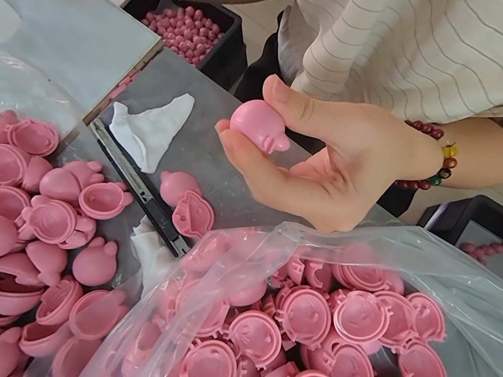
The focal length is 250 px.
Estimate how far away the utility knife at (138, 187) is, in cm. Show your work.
Opposite edges: (94, 119), (185, 254)
Real size parallel to the image plane ≈ 12.7 cm
Apparent size = √((185 − 94)² + (254 − 119)²) = 163 px
Distance = focal length × real size ÷ apparent size = 250 × 12.7 ÷ 163 = 19.5 cm
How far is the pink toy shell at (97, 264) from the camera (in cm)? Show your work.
Opposite edges: (95, 237), (95, 286)
Real size parallel to the image plane ≈ 3.6 cm
Apparent size = 286 − 237 = 49 px
Distance = focal length × real size ÷ apparent size = 250 × 3.6 ÷ 49 = 18.4 cm
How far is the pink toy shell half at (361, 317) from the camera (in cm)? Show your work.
Opposite edges: (332, 317), (389, 317)
Real size parallel to the image plane ≈ 3.3 cm
Apparent size = 389 − 332 = 57 px
Distance = focal length × real size ÷ apparent size = 250 × 3.3 ÷ 57 = 14.5 cm
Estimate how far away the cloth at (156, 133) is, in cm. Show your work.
Opposite edges: (113, 105), (193, 105)
Real size parallel to the image plane ≈ 6.5 cm
Apparent size = 193 − 113 = 80 px
Distance = focal length × real size ÷ apparent size = 250 × 6.5 ÷ 80 = 20.3 cm
